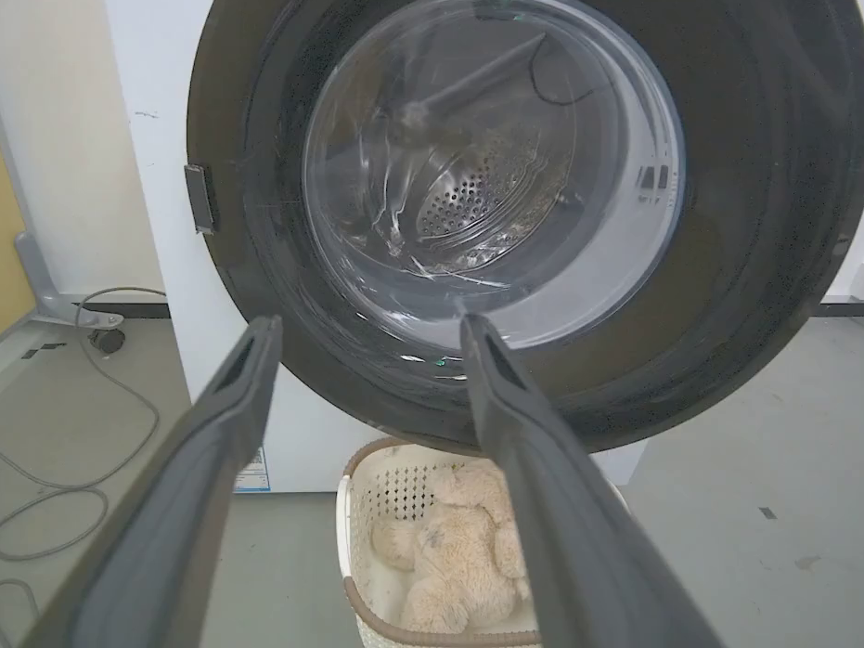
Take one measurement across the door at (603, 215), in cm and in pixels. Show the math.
Actual size ≈ 48.1 cm
Edge pixels: (194, 215), (860, 215)
Size in the image = 860 - 194 = 666 px
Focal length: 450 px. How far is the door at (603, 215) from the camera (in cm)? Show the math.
Depth = focal length × actual size / size in the image = 450 × 48.1 / 666 = 32.5 cm
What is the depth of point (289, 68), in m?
0.37
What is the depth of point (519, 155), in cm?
45.6
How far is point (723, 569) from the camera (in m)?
0.58
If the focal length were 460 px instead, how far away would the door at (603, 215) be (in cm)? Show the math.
Depth = focal length × actual size / size in the image = 460 × 48.1 / 666 = 33.2 cm
